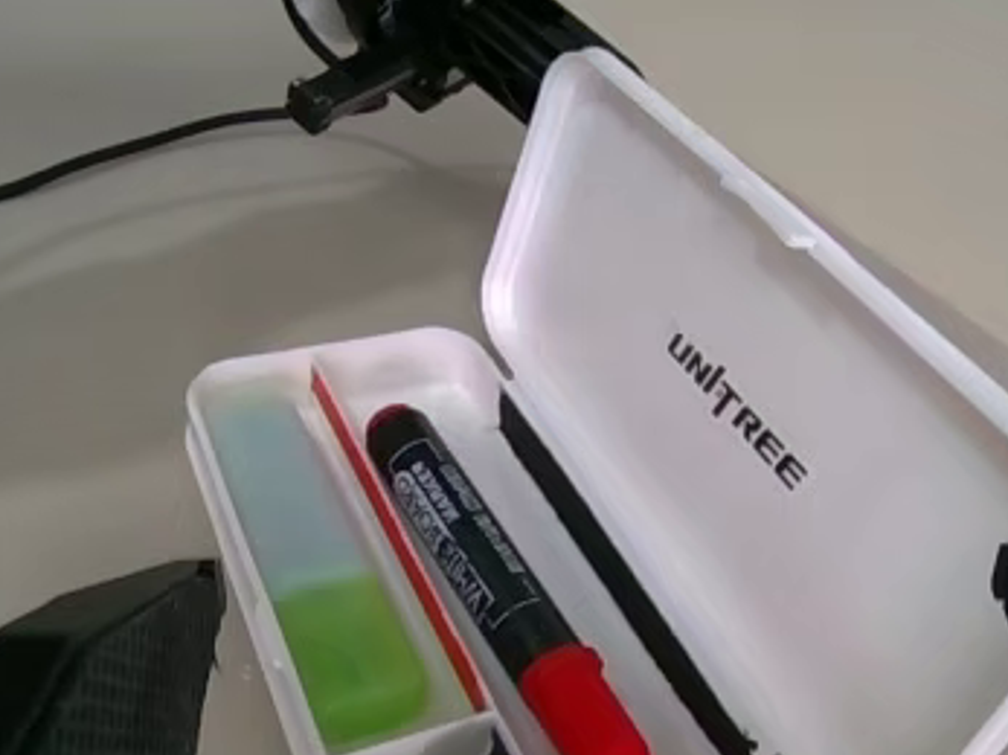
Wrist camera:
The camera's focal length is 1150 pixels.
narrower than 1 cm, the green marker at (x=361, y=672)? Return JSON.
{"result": false}
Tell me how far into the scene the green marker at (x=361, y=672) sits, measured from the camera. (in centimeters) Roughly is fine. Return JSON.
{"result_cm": 25}
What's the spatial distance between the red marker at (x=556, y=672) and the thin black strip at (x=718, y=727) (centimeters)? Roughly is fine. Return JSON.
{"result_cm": 4}
